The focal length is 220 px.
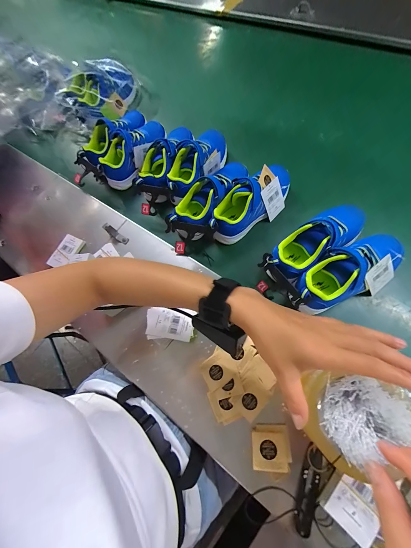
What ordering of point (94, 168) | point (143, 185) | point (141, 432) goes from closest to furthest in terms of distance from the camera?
point (141, 432) → point (143, 185) → point (94, 168)

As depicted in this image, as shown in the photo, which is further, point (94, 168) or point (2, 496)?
point (94, 168)

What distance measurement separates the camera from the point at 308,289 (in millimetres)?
345

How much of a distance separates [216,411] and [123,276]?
250mm

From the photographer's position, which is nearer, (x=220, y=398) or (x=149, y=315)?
(x=220, y=398)

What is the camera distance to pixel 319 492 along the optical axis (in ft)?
0.97

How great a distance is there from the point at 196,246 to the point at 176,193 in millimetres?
118

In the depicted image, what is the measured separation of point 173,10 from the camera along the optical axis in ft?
2.67

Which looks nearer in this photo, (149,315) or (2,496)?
(2,496)

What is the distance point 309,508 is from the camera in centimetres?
29.1

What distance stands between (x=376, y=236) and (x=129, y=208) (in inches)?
20.15

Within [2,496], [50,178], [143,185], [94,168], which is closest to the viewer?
[2,496]

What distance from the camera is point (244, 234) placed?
466 millimetres

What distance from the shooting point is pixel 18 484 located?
0.14 m

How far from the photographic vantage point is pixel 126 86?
613 millimetres

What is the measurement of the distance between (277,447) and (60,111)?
0.89 metres

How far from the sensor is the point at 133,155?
1.676ft

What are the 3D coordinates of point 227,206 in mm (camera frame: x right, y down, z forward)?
(47, -140, 461)

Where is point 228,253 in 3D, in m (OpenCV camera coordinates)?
(0.048, -0.043, 0.467)

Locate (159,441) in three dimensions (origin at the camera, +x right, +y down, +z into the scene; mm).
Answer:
(-67, 242, 319)

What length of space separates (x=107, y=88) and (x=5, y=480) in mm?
802

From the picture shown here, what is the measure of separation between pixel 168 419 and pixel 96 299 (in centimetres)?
23.1

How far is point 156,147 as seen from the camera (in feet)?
1.63
